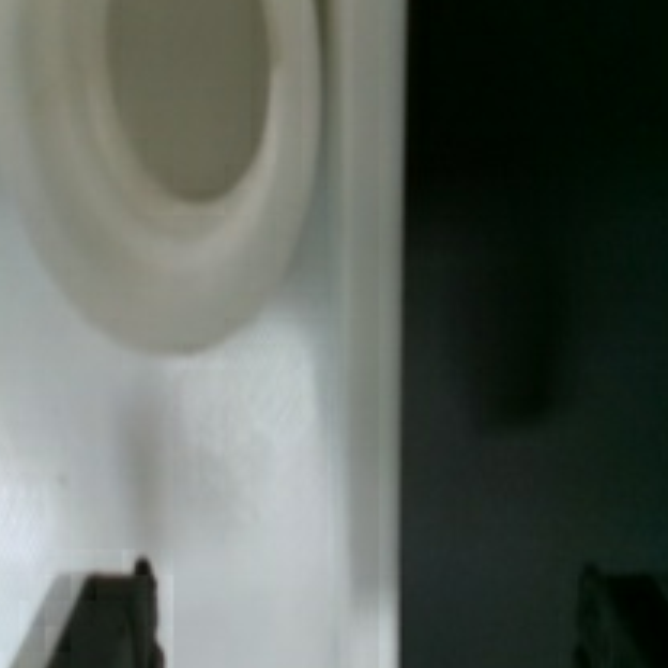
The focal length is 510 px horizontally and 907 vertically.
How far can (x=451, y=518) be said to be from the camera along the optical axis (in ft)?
0.337

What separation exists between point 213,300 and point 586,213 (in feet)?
0.215

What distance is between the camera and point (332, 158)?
0.278ft

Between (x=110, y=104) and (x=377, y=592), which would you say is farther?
(x=377, y=592)

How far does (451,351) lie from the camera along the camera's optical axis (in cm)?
9.5

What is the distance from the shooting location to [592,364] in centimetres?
9.9

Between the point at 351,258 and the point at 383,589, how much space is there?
39 mm

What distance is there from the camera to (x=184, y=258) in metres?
0.078

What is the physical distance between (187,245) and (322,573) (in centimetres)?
4.7

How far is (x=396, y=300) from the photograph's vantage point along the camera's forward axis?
91mm

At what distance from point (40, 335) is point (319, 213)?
4.8 centimetres

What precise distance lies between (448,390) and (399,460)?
0.040 ft

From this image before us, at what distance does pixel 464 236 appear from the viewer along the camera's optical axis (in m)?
0.090

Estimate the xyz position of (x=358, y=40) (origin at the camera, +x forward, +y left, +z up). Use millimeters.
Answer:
(81, -4, 26)

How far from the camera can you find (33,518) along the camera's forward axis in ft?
0.304

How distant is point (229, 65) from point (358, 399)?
40 mm

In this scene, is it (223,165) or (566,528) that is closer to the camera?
(223,165)

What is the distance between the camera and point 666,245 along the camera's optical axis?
0.094 m

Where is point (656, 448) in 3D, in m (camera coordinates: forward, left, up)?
(0.105, -0.066, -0.013)

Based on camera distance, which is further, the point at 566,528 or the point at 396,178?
the point at 566,528

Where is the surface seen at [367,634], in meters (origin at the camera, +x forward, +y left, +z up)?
(0.103, -0.007, -0.034)
